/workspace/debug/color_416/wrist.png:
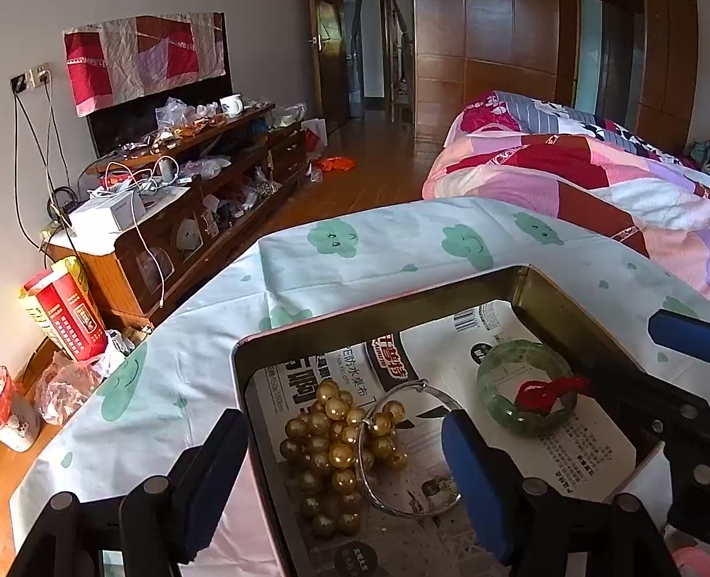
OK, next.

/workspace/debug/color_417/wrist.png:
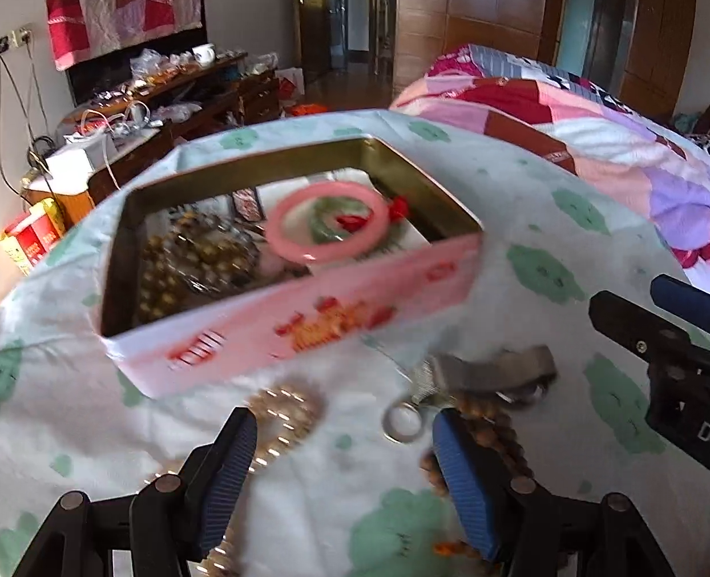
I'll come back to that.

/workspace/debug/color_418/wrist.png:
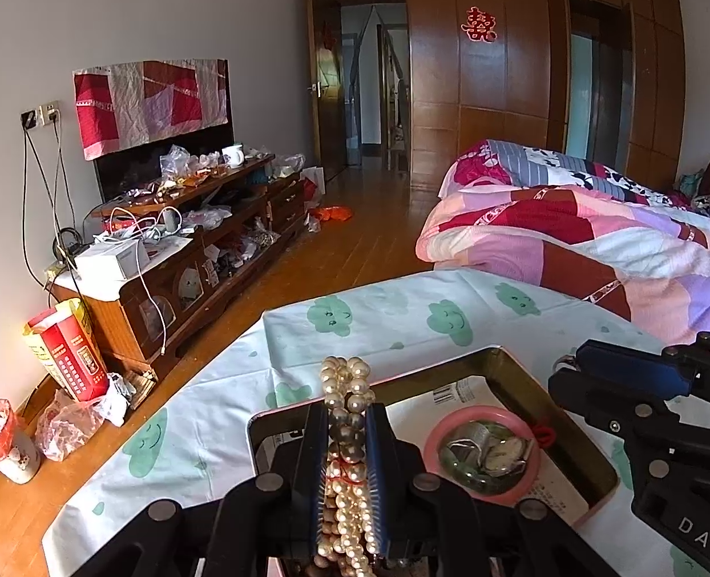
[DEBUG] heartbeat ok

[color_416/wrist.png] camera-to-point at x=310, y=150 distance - 244.3 cm
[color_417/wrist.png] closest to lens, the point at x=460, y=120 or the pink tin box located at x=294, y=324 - the pink tin box located at x=294, y=324
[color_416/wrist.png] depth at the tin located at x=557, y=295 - 19.7 cm
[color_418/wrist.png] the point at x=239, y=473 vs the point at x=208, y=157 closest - the point at x=239, y=473
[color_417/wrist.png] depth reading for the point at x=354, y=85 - 303.3 cm
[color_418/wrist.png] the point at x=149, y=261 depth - 94.7 cm
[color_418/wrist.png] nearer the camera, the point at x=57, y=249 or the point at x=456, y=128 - the point at x=57, y=249
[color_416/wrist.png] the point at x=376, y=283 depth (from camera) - 27.1 cm
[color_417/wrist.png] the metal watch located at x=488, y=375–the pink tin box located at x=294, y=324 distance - 9.3 cm
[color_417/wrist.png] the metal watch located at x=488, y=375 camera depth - 15.1 cm
